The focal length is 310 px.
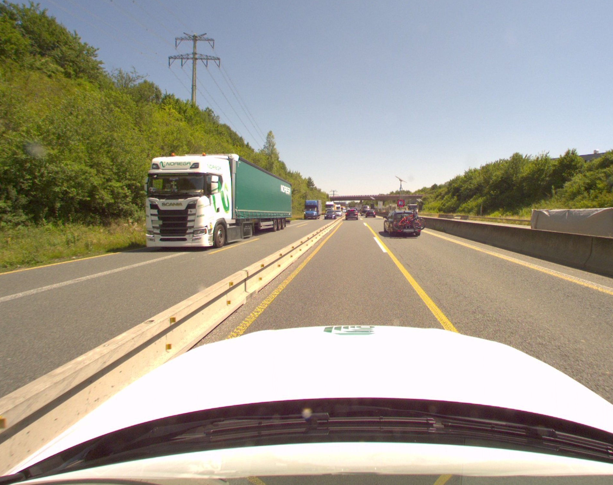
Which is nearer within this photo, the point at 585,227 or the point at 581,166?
the point at 585,227

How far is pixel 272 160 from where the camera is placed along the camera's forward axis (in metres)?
62.9

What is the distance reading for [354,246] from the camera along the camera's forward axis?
42.1ft

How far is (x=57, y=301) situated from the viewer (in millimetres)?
6079

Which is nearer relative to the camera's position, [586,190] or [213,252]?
[213,252]

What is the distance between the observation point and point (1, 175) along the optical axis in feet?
42.7

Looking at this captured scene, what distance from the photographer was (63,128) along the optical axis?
47.5 feet

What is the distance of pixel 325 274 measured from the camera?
7.52 m

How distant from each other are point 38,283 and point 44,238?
22.8 feet

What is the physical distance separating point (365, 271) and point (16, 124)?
17010mm

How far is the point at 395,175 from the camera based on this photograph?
152 ft

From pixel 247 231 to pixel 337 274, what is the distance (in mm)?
10237

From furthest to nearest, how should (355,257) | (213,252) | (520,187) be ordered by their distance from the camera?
1. (520,187)
2. (213,252)
3. (355,257)

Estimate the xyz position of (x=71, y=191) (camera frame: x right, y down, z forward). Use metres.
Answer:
(-10.07, -2.28, 14.92)

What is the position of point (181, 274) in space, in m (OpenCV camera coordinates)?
(-2.93, 0.71, 8.16)

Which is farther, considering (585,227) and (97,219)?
(97,219)

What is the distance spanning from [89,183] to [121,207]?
235cm

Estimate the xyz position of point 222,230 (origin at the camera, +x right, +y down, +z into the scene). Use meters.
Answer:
(-3.45, -0.58, 14.06)

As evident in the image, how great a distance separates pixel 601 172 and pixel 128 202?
5417cm

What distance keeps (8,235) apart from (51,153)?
358 centimetres

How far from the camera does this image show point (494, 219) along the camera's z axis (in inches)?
1984

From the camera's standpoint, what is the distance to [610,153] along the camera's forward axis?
38.1 meters

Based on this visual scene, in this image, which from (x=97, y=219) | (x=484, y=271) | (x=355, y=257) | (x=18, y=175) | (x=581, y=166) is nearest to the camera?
(x=484, y=271)
